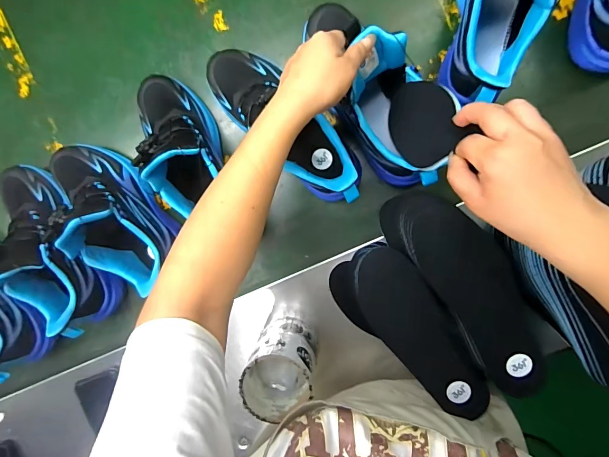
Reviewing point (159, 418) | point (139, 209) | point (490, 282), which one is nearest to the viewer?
point (159, 418)

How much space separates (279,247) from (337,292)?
0.360 feet

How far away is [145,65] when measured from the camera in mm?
513

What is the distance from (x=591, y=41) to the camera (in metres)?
0.431

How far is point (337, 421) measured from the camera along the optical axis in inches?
10.57

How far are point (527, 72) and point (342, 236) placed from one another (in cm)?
33.4

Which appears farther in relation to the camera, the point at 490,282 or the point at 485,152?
the point at 490,282

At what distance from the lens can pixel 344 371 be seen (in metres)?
0.558

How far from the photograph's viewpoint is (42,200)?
1.642ft

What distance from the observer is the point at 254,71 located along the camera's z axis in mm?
454

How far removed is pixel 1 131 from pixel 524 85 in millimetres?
778

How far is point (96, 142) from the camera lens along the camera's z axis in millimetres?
534

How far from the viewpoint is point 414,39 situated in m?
0.498

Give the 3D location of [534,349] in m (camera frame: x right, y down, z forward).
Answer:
(0.254, 0.134, 0.394)

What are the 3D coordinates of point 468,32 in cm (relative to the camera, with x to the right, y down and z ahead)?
(18.1, -21.6, 39.3)

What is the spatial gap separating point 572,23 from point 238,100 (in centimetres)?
43.5

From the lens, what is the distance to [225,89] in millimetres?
456

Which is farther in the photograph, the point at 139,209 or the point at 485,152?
the point at 139,209

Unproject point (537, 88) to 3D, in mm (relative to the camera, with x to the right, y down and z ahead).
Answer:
(318, -190, 485)

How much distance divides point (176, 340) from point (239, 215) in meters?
0.100

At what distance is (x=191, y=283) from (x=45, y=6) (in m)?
0.542

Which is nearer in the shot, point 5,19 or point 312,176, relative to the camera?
point 312,176

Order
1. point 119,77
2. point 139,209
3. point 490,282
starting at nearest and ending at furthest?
1. point 490,282
2. point 139,209
3. point 119,77
